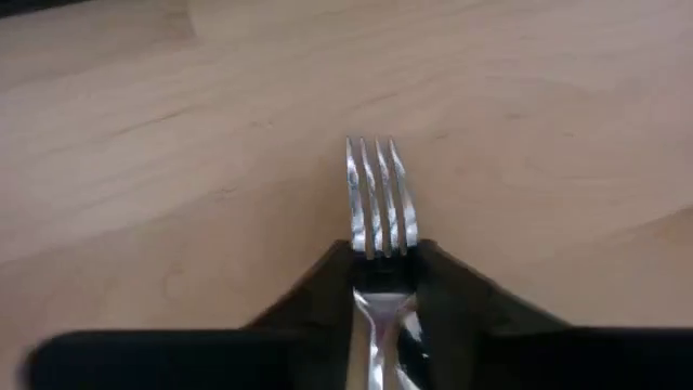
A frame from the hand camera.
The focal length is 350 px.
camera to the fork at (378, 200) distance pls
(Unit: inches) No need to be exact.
4 inches or so.
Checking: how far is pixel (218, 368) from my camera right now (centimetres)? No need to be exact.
4 centimetres from the camera.
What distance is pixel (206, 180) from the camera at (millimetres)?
The depth is 88 millimetres.
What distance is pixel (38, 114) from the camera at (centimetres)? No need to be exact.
8 centimetres from the camera.
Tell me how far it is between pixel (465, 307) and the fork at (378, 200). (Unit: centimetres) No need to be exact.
Somewhere around 4 centimetres.
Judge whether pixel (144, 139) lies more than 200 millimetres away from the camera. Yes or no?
no
